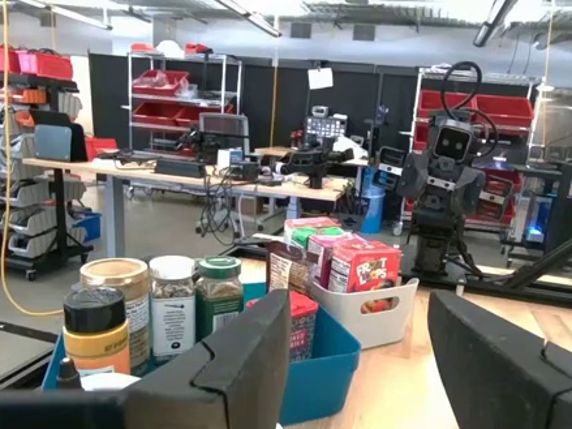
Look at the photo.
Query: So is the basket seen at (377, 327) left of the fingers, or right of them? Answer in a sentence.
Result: In this image, the basket seen at (377, 327) sits on the gripper's right.
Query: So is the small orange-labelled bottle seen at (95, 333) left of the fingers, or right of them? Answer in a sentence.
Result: In this image, the small orange-labelled bottle seen at (95, 333) sits on the gripper's left.
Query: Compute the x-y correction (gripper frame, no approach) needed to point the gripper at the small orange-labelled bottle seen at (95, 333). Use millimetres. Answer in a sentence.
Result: To center the small orange-labelled bottle seen at (95, 333) on the tool axis, the gripper moves 187 mm to the left and 123 mm down.
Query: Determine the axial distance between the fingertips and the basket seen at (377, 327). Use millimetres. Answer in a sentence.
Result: The axial distance from the jaws to the basket seen at (377, 327) is 347 mm.
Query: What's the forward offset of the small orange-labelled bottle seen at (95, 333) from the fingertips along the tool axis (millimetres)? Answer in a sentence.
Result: Ignoring sideways offset, the small orange-labelled bottle seen at (95, 333) is ahead of the fingertips along the gripper's axis by 182 mm.
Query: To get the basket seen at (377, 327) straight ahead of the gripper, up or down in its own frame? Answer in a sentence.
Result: In the gripper's frame, pointing straight at the basket seen at (377, 327) requires the gripper to move down.
